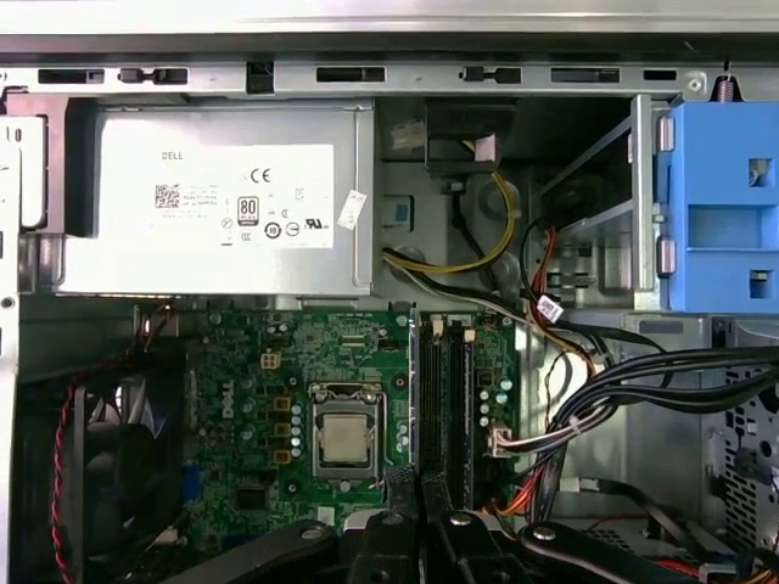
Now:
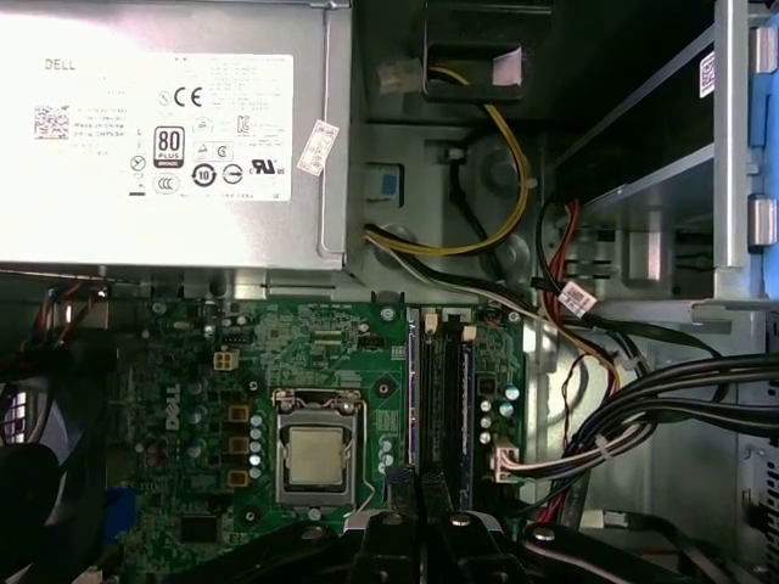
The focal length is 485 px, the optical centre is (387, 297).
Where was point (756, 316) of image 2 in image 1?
[703, 319]
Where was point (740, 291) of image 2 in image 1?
[653, 305]
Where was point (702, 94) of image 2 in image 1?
[629, 160]
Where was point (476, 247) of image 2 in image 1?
[474, 265]
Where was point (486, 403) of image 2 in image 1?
[484, 393]
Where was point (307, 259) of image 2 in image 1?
[345, 288]
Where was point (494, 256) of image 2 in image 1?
[490, 270]
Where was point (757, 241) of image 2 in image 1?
[663, 270]
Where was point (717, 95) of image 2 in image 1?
[633, 165]
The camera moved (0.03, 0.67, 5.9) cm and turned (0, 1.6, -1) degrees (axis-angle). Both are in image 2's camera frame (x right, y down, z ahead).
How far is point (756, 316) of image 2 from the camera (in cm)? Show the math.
Match in image 1: (703, 319)
Lens distortion: small
Corrected for the turn = (703, 319) rotated by (0, -1.6, 1) degrees = (684, 324)
Parallax in x = 684 - 756 = -72 px
Pixels from centre = 684 - 387 = 297 px
Depth = (focal length × move right - pixels from centre × move ahead) / parallax = (485 × 0.03 - 297 × 5.9) / (-72) = (14.55 - 1752.3) / (-72) = -1737.75 / (-72) = 24.1 cm
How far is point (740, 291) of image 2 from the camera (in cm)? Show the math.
Match in image 1: (653, 305)
Lens distortion: small
Corrected for the turn = (653, 305) rotated by (0, -1.6, 1) degrees = (635, 309)
Parallax in x = 635 - 740 = -105 px
Pixels from centre = 635 - 387 = 248 px
Depth = (focal length × move right - pixels from centre × move ahead) / parallax = (485 × 0.03 - 248 × 5.9) / (-105) = (14.55 - 1463.2) / (-105) = -1448.65 / (-105) = 13.8 cm
